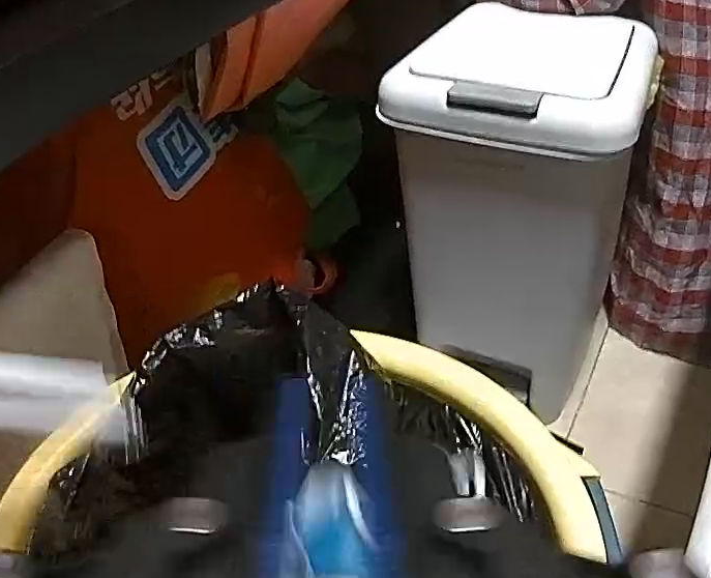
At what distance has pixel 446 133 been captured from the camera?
16.95 inches

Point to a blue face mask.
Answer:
(330,529)

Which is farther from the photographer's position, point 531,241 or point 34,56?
point 531,241

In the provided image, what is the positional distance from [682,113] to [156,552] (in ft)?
1.90

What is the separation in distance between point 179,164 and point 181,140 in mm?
16

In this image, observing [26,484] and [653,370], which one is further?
[653,370]

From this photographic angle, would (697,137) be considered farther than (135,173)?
Yes

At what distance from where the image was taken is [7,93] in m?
0.22

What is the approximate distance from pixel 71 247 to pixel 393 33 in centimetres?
43.4

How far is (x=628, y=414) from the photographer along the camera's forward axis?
0.60m

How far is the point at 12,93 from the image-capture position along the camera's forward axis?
0.714ft

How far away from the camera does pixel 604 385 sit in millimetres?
633

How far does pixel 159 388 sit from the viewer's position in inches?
12.07

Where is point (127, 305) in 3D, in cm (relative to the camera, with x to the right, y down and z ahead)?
(-15.0, 1.2, 40.4)

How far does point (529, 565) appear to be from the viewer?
0.08 meters

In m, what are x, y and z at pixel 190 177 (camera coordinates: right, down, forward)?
(-0.113, -0.076, 0.423)

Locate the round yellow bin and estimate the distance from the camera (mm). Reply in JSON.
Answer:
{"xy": [573, 483], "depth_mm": 253}

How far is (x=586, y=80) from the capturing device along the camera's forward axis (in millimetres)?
409

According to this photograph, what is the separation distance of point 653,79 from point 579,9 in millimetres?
104
